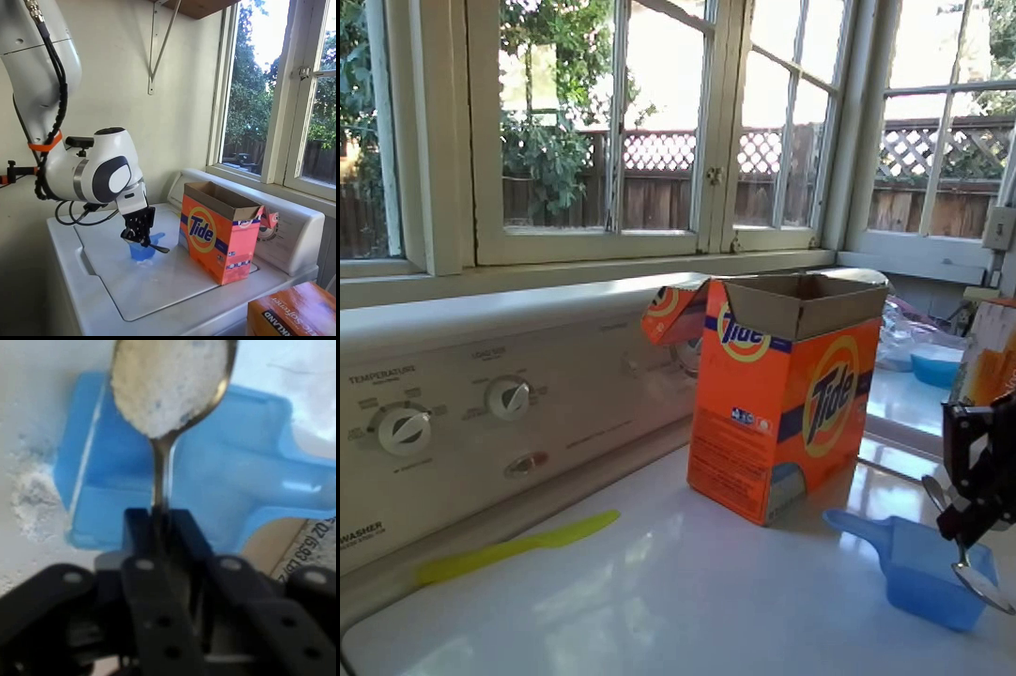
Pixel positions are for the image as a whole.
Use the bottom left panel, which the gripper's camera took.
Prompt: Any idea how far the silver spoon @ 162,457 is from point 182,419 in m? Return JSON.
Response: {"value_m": 0.014}

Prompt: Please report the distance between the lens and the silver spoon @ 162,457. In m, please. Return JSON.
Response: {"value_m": 0.164}

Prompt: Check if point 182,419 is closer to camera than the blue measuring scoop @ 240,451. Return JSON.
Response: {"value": true}

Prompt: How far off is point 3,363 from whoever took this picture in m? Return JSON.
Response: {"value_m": 0.174}

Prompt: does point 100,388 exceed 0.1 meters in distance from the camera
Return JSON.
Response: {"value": true}

